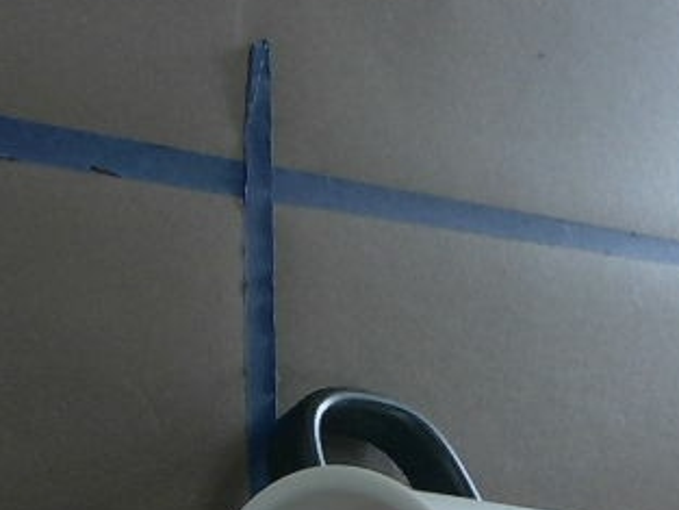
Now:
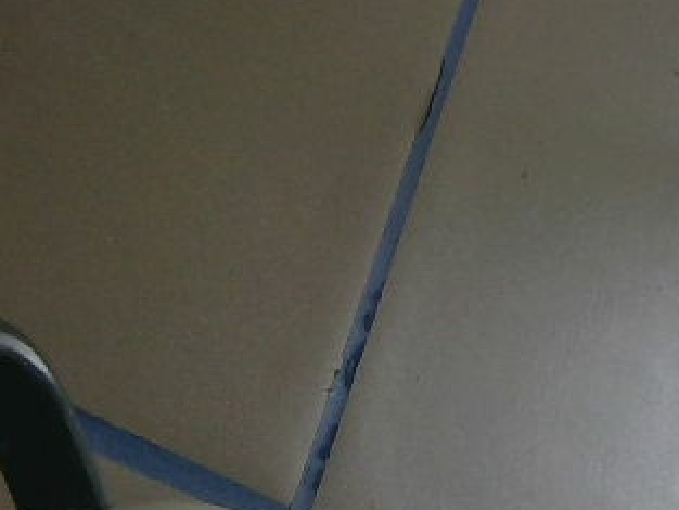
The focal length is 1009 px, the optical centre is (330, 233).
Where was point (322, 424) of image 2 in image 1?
out of view
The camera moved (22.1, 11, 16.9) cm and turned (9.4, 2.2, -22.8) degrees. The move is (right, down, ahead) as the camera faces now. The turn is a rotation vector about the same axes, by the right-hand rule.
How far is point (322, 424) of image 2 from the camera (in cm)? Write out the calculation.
Match in image 1: out of view, so can't triangulate
Depth by eye ≈ 36.5 cm
